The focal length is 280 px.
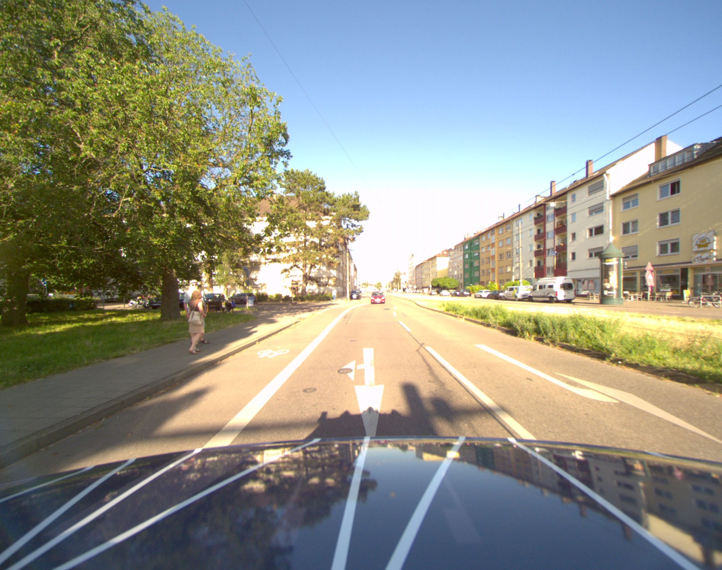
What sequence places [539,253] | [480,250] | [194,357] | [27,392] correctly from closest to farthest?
[27,392]
[194,357]
[539,253]
[480,250]

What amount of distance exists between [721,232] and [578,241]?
15.5 m

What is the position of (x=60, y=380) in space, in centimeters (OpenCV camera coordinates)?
(-555, 177, 527)

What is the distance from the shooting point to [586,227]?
37.1 m

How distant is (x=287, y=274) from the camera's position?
141 ft

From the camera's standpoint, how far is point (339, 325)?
13.2 metres

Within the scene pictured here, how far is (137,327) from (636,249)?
4453 centimetres

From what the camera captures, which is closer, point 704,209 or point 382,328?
point 382,328

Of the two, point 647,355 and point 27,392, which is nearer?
point 27,392

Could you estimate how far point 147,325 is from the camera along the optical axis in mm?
11686

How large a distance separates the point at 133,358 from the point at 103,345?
6.53 ft

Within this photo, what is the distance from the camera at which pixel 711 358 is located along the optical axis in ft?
15.5

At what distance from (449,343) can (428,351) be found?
1403 millimetres

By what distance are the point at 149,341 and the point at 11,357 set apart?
255cm

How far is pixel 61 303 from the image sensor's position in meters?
21.3

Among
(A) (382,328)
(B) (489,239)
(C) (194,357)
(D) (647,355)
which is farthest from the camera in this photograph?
(B) (489,239)

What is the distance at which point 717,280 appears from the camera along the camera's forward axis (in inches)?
931

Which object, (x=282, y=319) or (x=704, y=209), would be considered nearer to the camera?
(x=282, y=319)

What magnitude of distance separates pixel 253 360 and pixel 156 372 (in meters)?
1.94

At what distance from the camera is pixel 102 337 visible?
30.5 feet

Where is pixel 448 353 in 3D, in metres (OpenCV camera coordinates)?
(2.22, 1.74, 6.99)

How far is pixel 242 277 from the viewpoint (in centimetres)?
5307

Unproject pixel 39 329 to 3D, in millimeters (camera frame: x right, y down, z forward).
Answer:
(-14110, 1987, 12619)
